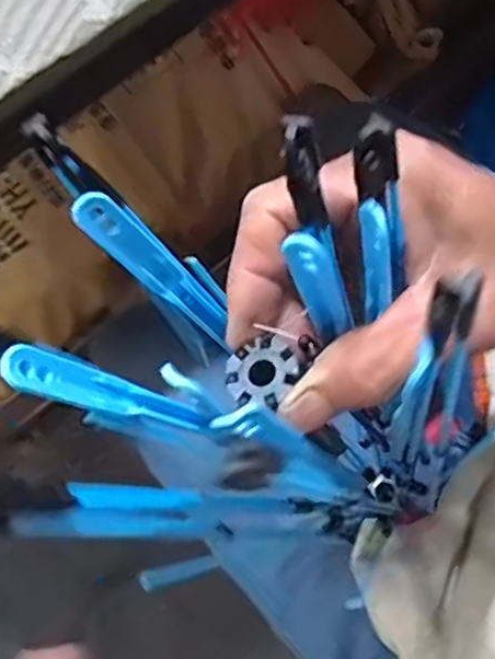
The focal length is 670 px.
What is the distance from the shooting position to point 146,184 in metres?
0.816

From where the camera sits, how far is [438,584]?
1.197ft

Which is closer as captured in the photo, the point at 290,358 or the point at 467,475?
the point at 290,358

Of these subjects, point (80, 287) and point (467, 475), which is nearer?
point (467, 475)

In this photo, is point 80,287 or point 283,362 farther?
point 80,287

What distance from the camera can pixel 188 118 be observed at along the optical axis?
33.73 inches

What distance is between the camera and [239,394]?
19.6 cm

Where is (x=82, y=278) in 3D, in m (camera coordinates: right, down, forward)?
(-0.204, -0.067, 0.861)

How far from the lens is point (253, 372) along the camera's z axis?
0.198m

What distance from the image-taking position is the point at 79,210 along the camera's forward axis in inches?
7.59

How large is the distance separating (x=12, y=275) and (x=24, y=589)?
0.457 m

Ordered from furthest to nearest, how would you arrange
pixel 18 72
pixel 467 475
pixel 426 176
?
pixel 467 475 → pixel 18 72 → pixel 426 176

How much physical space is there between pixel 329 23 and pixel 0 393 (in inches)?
25.44

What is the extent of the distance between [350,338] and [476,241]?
45 mm

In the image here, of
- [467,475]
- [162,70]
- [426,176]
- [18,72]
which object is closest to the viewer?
[426,176]

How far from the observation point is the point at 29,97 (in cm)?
26.2

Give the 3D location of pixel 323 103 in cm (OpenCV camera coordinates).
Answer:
(10.3, -30.3, 86.3)

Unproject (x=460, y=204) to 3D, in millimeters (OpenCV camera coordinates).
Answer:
(60, -36, 181)

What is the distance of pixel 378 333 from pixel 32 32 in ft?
0.605

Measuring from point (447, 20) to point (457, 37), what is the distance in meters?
0.043

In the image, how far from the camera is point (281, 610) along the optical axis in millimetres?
422

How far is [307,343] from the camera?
196mm

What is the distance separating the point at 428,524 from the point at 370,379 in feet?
0.771
